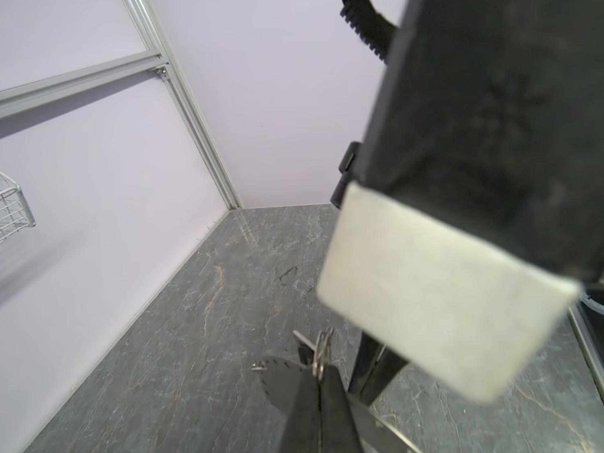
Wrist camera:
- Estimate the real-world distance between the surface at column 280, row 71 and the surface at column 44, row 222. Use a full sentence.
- As the crow flies, the surface at column 280, row 71 to the surface at column 44, row 222 is 51.1 cm.
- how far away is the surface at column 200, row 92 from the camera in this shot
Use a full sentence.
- The surface at column 200, row 92 lies at roughly 69.6 cm from the camera.
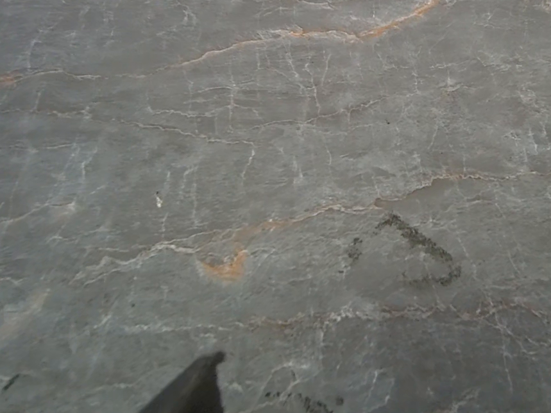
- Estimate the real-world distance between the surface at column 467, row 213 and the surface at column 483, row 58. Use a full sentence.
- As the crow flies, the surface at column 467, row 213 to the surface at column 483, row 58 is 10.6 cm.
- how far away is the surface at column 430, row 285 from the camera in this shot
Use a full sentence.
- The surface at column 430, row 285 lies at roughly 17.6 cm from the camera.
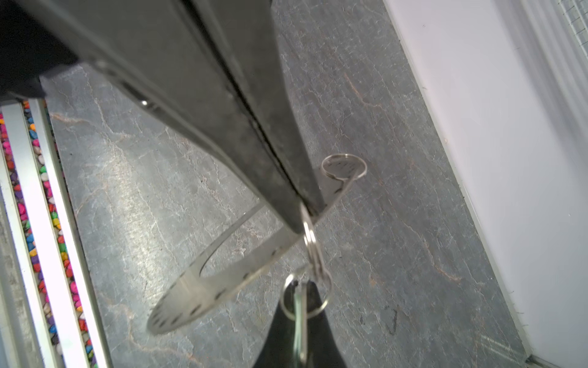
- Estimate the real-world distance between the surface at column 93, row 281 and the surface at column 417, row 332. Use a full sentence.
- As the crow flies, the surface at column 93, row 281 to the surface at column 417, row 332 is 54.4 cm.
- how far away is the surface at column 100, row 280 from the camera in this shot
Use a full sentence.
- The surface at column 100, row 280 lies at roughly 28.2 cm from the camera.
